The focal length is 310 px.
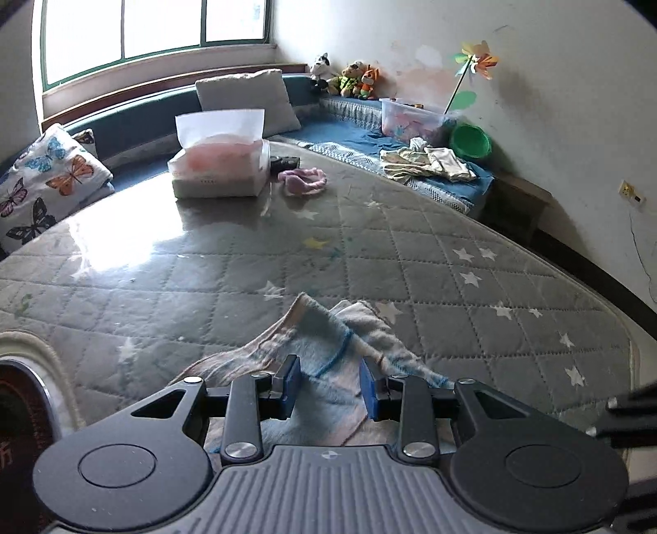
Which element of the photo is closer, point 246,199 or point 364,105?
point 246,199

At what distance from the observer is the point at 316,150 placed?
1477 mm

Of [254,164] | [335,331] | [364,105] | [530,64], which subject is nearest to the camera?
[335,331]

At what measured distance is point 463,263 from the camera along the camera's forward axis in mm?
298

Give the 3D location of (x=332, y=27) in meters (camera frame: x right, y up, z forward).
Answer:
(0.006, 2.010, 1.715)

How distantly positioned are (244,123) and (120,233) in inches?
8.28

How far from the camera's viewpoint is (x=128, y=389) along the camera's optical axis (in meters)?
0.17

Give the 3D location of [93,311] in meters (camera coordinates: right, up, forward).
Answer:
(-0.216, -0.022, 0.214)

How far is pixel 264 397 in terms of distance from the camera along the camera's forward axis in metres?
0.10

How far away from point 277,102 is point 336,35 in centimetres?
84.1

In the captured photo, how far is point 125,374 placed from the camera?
0.18 meters

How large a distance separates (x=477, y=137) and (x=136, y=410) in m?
1.86

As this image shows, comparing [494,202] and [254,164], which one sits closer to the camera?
[254,164]

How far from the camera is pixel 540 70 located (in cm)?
100.8

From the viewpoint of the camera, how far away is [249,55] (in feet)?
6.75

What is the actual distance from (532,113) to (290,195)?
1.63 meters

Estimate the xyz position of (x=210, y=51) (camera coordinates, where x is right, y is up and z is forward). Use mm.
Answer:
(-995, 1949, 1805)

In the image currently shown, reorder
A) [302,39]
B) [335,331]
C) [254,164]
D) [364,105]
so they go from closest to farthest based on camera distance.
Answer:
[335,331] < [254,164] < [364,105] < [302,39]

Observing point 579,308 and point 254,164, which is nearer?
point 579,308

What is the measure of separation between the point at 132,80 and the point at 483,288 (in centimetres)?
253.7

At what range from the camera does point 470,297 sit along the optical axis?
26.1cm

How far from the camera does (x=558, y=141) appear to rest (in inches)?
45.56

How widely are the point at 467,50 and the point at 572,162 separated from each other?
820mm
